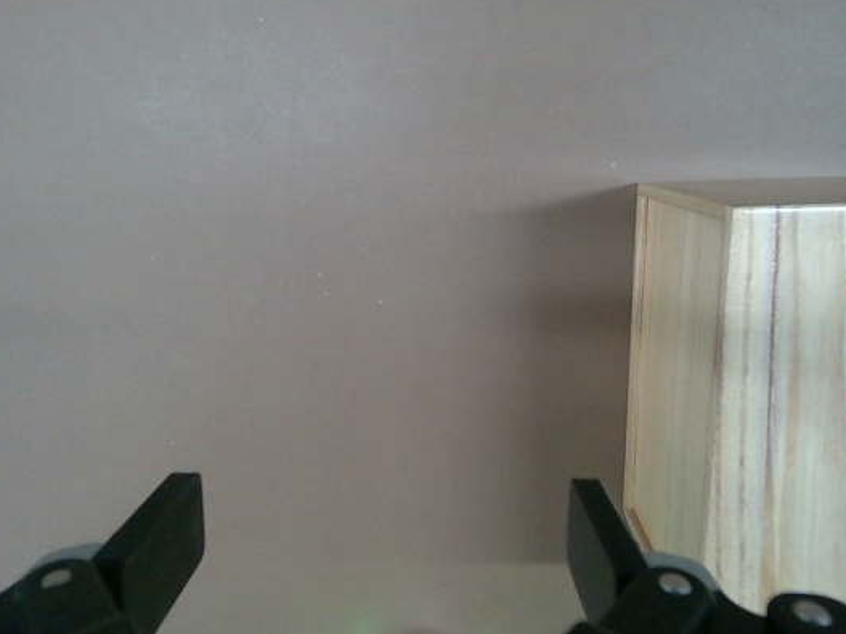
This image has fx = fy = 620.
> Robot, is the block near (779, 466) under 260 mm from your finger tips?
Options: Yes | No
No
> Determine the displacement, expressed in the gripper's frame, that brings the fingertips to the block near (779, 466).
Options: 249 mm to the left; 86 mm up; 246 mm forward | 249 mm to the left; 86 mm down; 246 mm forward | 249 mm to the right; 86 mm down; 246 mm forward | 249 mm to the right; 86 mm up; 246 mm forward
249 mm to the right; 86 mm down; 246 mm forward
